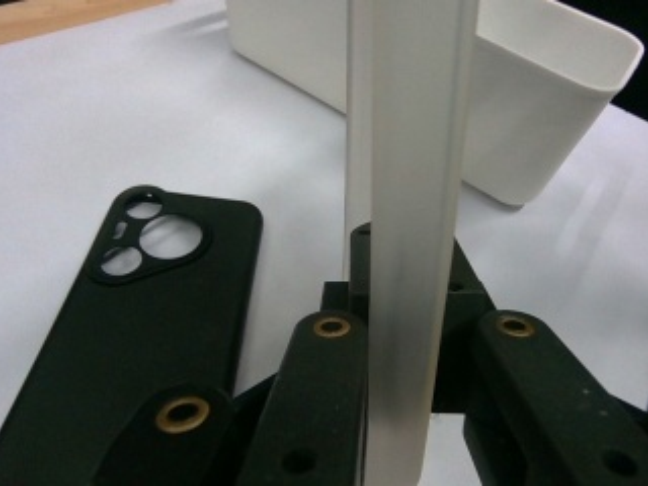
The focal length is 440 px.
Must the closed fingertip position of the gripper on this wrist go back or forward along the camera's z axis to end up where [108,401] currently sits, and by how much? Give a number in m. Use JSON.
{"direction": "forward", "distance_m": 0.058}

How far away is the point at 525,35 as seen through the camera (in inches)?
11.81

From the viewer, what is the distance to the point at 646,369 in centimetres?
21.8

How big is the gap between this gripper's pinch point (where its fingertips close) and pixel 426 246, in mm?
48

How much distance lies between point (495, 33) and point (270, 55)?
0.167 metres

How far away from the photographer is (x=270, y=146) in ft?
0.959

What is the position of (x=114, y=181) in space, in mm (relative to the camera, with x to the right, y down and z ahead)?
(-118, -35, 256)

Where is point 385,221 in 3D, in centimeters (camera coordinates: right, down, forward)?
(0.9, -0.3, 6.4)

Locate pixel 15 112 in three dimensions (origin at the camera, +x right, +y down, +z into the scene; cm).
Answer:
(-18.9, -8.0, 28.2)

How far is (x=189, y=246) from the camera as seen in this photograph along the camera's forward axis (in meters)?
0.227

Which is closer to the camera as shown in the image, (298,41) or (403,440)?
(403,440)

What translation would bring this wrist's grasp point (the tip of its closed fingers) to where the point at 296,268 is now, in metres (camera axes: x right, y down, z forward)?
(-0.032, 0.006, 0.120)

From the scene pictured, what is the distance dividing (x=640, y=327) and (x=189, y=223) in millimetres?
255

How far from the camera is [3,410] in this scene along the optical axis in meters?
0.175

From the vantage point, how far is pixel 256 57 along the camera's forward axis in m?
0.340

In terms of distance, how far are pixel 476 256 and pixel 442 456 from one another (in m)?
0.117

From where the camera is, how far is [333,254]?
0.242 metres

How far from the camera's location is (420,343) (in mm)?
73

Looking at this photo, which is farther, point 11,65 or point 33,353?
point 11,65

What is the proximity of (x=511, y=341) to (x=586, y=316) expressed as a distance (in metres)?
0.203

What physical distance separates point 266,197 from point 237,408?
0.205 m

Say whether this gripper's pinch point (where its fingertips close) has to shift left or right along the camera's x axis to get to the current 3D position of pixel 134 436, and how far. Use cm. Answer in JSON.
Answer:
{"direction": "left", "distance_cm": 4.2}

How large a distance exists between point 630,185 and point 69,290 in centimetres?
37.2

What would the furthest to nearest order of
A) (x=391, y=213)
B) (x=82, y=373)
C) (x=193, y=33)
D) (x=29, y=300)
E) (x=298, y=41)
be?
(x=193, y=33), (x=298, y=41), (x=29, y=300), (x=82, y=373), (x=391, y=213)

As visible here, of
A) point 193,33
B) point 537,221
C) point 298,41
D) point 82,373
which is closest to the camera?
point 82,373

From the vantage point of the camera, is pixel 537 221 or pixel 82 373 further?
pixel 537 221

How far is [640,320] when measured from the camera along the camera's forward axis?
23.7cm
